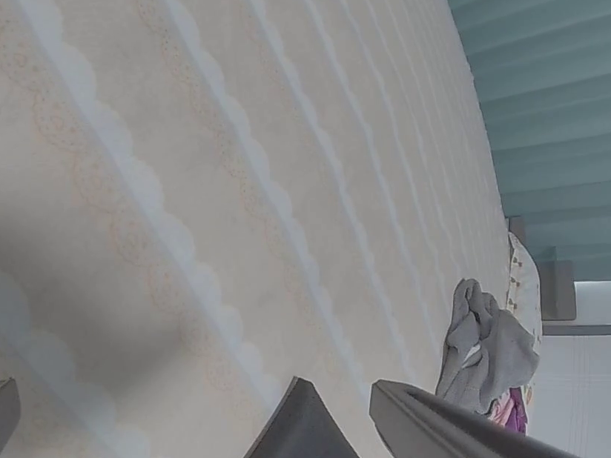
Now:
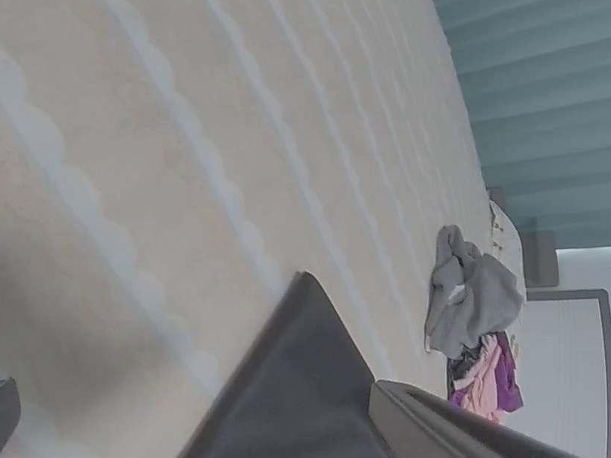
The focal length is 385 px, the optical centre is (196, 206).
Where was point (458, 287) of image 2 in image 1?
[473, 347]
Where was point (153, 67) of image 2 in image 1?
[136, 186]
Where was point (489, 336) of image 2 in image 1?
[503, 393]
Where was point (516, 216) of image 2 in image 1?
[535, 246]
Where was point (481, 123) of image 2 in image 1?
[500, 151]
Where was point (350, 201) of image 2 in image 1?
[363, 286]
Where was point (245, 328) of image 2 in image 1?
[237, 456]
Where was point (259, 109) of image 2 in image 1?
[265, 210]
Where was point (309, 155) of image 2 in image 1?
[320, 248]
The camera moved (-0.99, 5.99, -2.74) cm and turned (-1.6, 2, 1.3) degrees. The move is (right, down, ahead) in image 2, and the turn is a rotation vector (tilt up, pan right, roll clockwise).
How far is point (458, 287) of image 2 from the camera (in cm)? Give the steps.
Match in image 1: (473, 347)
Lens distortion: too large to triangulate
Depth ~ 50.1 cm
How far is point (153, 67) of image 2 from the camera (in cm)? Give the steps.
Match in image 1: (136, 186)
Lens distortion: too large to triangulate
Depth ~ 19.3 cm
